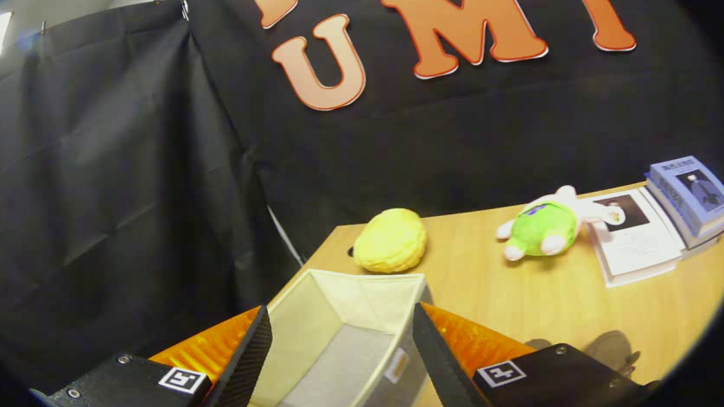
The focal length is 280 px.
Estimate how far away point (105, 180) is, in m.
0.673
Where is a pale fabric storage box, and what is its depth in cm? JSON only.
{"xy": [342, 354], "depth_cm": 40.9}
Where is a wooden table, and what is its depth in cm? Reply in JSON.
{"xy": [557, 302], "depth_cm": 30.6}
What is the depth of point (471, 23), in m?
0.511
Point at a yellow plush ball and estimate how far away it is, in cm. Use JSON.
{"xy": [390, 239], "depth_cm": 54.3}
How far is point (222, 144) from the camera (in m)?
0.939
